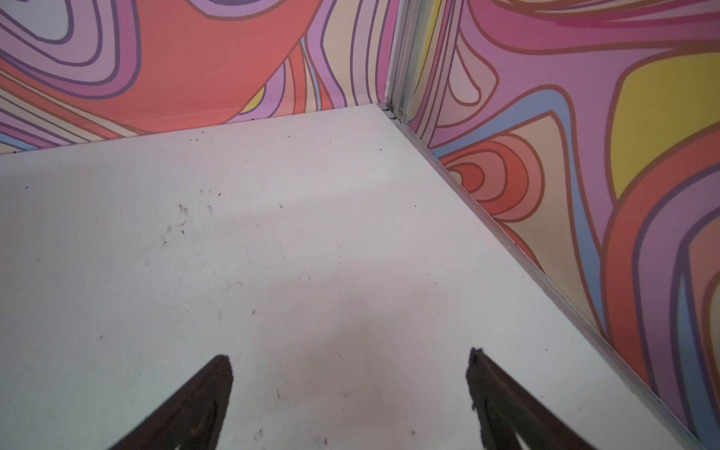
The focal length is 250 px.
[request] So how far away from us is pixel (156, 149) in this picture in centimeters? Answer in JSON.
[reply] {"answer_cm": 32.9}
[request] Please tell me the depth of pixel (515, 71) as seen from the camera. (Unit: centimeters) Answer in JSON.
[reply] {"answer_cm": 27.4}
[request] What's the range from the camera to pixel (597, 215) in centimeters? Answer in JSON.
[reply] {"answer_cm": 23.3}
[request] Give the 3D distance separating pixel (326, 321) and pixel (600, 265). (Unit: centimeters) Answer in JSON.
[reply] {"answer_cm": 26.5}
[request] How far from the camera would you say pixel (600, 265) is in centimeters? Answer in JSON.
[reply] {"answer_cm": 24.1}
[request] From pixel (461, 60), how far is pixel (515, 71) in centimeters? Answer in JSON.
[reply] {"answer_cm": 8.7}
